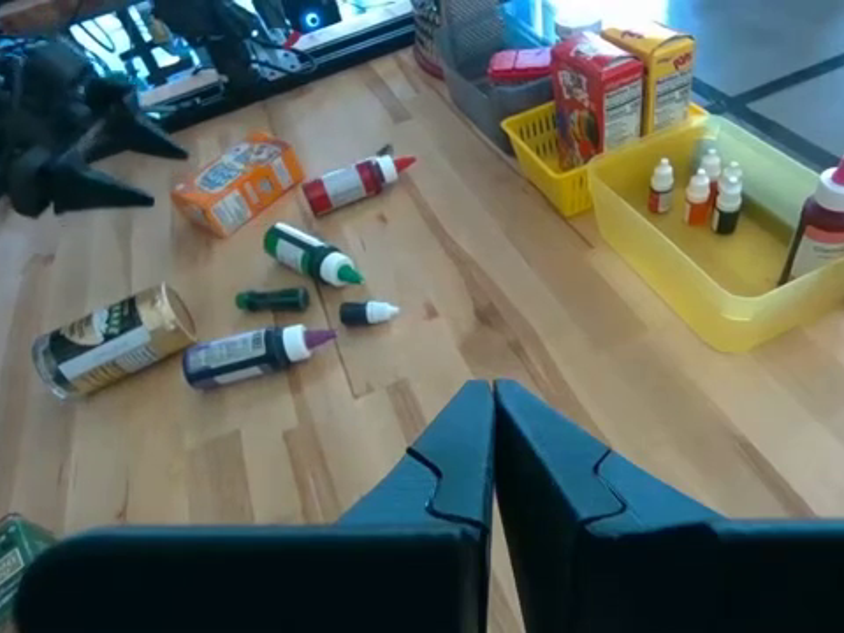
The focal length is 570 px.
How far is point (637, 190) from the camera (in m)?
0.491
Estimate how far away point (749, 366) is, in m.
0.382
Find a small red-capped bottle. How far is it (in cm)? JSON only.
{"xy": [834, 210], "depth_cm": 34.8}
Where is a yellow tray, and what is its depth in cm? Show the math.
Pixel: (737, 275)
Opposite edges: (653, 135), (827, 309)
Apparent size = sqrt((827 - 653)^2 + (309 - 135)^2) = 246 px
Physical size: about 18.9 cm
Depth = focal length * physical size / apparent size = 570 * 18.9 / 246 = 43.8 cm
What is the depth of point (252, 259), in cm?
56.4
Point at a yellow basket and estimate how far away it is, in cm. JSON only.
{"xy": [530, 129], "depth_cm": 54.3}
